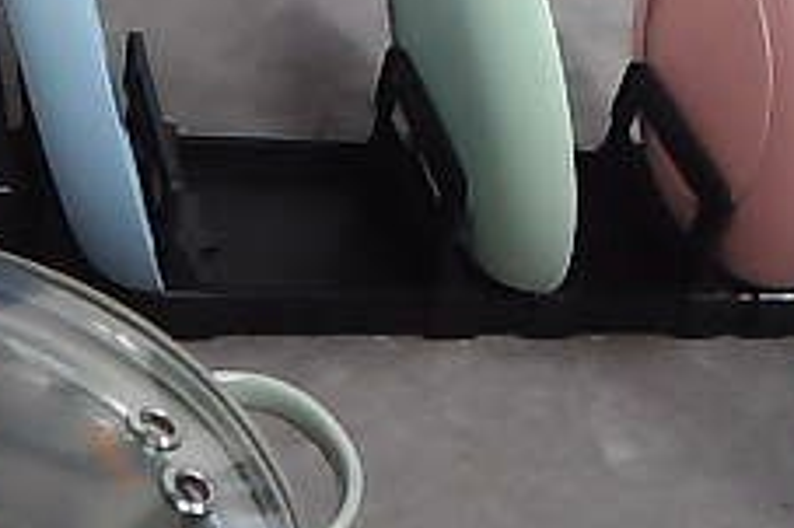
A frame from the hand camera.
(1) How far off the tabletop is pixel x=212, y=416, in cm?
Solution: Approximately 13.5 centimetres
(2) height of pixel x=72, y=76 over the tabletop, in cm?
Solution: Approximately 13.9 centimetres
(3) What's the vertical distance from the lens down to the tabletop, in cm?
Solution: Approximately 44.7 centimetres
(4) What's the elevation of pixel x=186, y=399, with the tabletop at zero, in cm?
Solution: Approximately 13.4 centimetres
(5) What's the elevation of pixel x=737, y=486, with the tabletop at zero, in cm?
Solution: Approximately 0.0 centimetres
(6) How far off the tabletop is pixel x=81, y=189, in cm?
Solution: Approximately 9.3 centimetres
